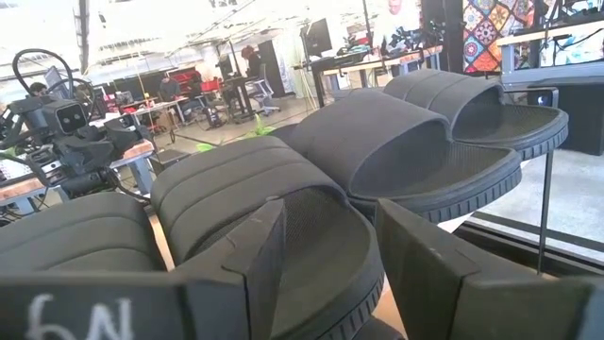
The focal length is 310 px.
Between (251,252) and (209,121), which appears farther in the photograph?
(209,121)

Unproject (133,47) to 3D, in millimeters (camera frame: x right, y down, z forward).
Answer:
(-2267, -1661, 4140)

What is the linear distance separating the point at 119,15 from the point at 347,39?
3005 millimetres

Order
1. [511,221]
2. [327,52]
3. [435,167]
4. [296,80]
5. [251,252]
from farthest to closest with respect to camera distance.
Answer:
1. [296,80]
2. [327,52]
3. [511,221]
4. [435,167]
5. [251,252]

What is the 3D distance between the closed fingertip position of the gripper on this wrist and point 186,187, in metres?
0.094

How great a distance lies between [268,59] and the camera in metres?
4.502

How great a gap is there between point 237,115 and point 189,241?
479.0 cm

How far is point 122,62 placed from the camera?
4.105m

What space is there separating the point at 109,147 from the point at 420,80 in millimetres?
475

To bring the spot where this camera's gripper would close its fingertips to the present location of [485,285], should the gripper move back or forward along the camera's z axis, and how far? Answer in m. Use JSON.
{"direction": "back", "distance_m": 0.054}

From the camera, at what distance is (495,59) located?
129.99 inches

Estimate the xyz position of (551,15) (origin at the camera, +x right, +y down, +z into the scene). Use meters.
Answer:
(2.005, -1.226, 2.418)

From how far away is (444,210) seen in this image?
0.177 meters

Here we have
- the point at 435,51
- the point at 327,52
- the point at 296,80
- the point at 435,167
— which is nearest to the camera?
the point at 435,167

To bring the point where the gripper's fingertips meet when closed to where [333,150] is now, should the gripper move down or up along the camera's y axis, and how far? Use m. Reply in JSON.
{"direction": "up", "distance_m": 0.031}

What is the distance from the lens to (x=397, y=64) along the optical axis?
2.872 meters

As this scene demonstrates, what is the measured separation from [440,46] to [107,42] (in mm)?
4048

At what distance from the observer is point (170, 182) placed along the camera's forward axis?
0.590ft

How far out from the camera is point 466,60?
3.534 m

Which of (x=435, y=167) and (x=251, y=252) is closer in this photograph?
(x=251, y=252)

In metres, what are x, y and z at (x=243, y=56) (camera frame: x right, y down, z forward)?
(-0.841, -1.703, 4.590)

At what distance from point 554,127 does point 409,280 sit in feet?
0.685

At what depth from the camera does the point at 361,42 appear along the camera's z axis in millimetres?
3347

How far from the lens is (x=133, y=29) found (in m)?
4.091

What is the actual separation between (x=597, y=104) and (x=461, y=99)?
8.279ft

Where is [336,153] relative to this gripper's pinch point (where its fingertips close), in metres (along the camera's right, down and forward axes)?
(0.013, -0.029, 0.090)

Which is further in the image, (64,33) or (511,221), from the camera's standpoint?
(64,33)
